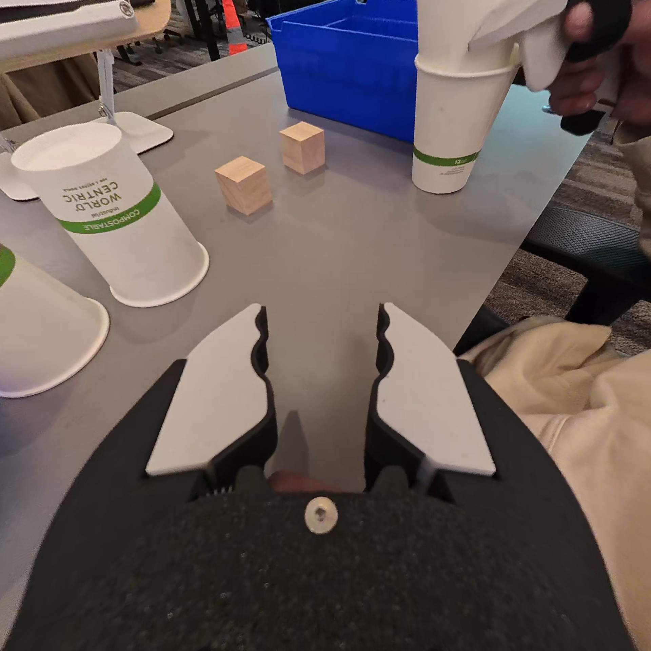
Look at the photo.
Input: How far away does the point at 79,42 sit from the point where this was shot?
A) 284 millimetres
B) 560 millimetres
Output: A)
Input: Tell me whether the point at 195,437 is closer to the camera than the point at 164,58.
A) No
B) Yes
Output: B)
Input: the depth at the point at 633,210?
A) 2365 millimetres
B) 1403 millimetres
C) 833 millimetres
D) 3986 millimetres
Output: B)
Input: Measure the point at 633,210 to the point at 164,58, straight line.
A) 9256 millimetres
B) 2349 millimetres
C) 18372 millimetres
D) 4663 millimetres
Output: D)
Input: What's the camera depth reading for the point at 327,216?
A) 199 millimetres
B) 298 millimetres
Output: B)
Input: depth from camera for the point at 51,87
A) 1058 millimetres
B) 485 millimetres
C) 2310 millimetres
D) 5042 millimetres
Output: A)
